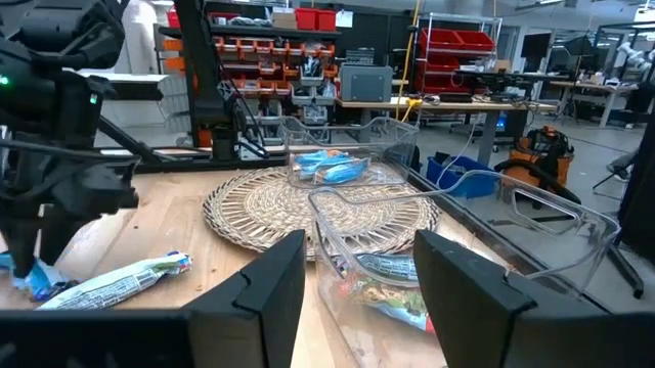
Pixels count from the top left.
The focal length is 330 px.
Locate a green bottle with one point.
I don't see the green bottle anywhere in the frame.
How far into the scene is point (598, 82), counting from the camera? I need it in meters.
4.68 m
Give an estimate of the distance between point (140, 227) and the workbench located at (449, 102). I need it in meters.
2.77 m
